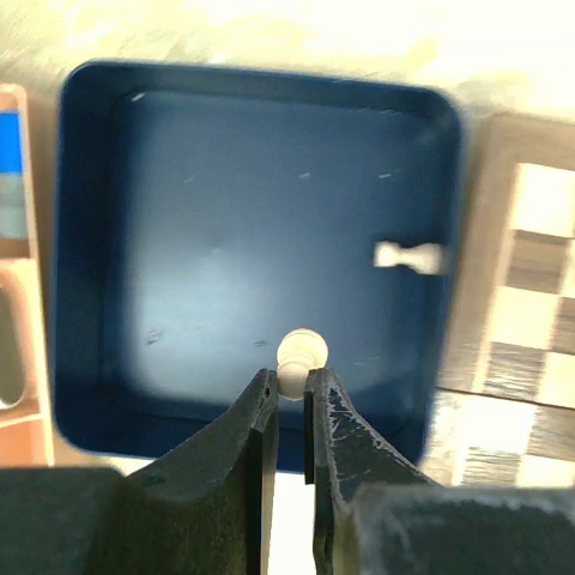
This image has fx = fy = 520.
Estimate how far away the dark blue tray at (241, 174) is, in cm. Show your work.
Physical size ≈ 18.1 cm
Edges: (54, 256), (411, 271)
Size in pixels = √((411 − 54)² + (271 − 256)²) = 357 px
Depth = focal length × physical size ÷ size in pixels = 520 × 18.1 ÷ 357 = 26.4 cm
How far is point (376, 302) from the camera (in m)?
0.291
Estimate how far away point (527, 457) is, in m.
0.278
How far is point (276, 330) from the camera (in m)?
0.295
